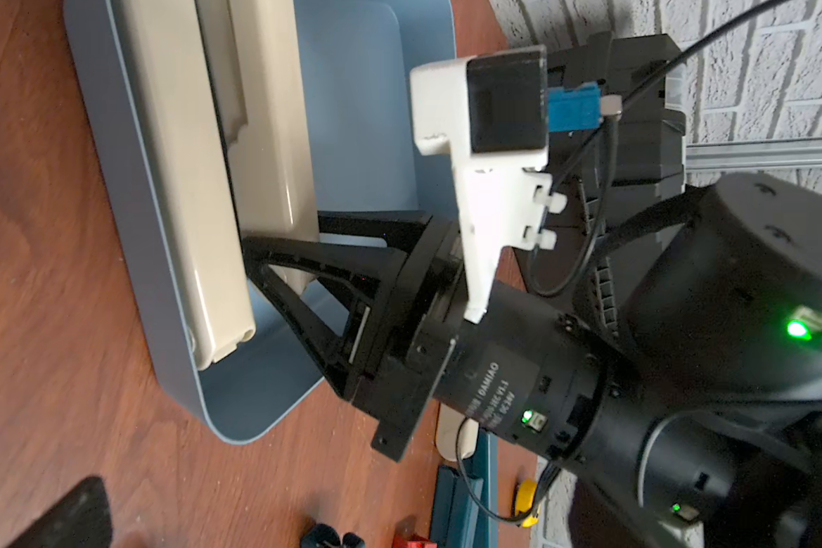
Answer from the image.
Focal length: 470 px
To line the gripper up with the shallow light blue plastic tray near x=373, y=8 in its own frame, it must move 6 cm up.
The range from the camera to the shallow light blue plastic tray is 34 cm.
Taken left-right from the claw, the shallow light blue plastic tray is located 2 cm right.
